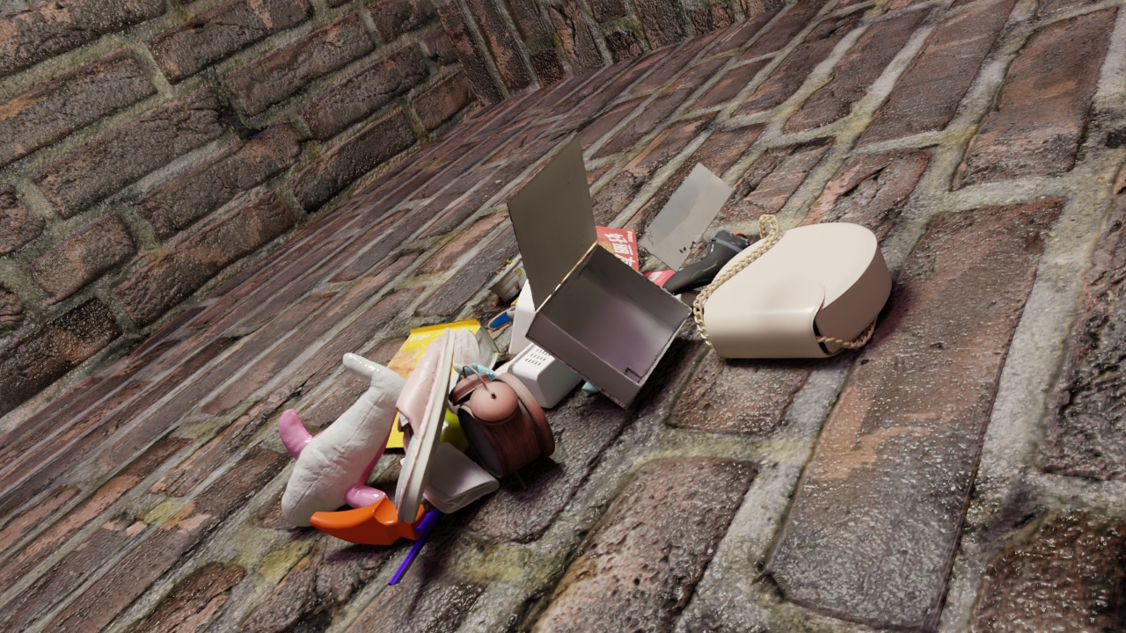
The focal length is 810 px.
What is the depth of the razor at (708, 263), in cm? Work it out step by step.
Opposite edges: (674, 294), (739, 233)
Actual size across the line of sight ≈ 12.8 cm
Size in pixels = sqrt((739 - 674)^2 + (294 - 233)^2) = 89 px
Distance = focal length * actual size / size in pixels = 810 * 12.8 / 89 = 116.5 cm
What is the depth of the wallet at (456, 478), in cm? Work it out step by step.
Opposite edges: (438, 445), (496, 490)
Actual size across the line of sight ≈ 9.1 cm
Size in pixels = sqrt((496 - 438)^2 + (490 - 445)^2) = 73 px
Distance = focal length * actual size / size in pixels = 810 * 9.1 / 73 = 101.0 cm
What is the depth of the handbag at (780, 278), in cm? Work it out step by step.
Opposite edges: (695, 298), (888, 298)
Actual size across the line of sight ≈ 23.8 cm
Size in pixels = 888 - 695 = 193 px
Distance = focal length * actual size / size in pixels = 810 * 23.8 / 193 = 99.9 cm
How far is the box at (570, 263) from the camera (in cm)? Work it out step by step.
Opposite edges: (516, 193), (644, 388)
Actual size across the line of sight ≈ 29.1 cm
Size in pixels = sqrt((644 - 516)^2 + (388 - 193)^2) = 233 px
Distance = focal length * actual size / size in pixels = 810 * 29.1 / 233 = 101.2 cm
